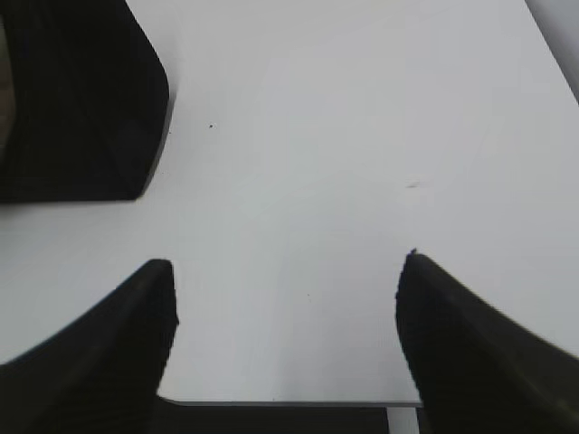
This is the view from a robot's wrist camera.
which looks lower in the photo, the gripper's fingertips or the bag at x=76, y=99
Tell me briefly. The gripper's fingertips are lower in the photo.
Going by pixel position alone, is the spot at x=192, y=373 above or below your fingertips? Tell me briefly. The spot at x=192, y=373 appears below the fingertips in the frame.
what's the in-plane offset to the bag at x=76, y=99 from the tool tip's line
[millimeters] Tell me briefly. 154 mm to the left and 4 mm up, roughly.
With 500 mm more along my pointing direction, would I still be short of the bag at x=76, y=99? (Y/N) N.
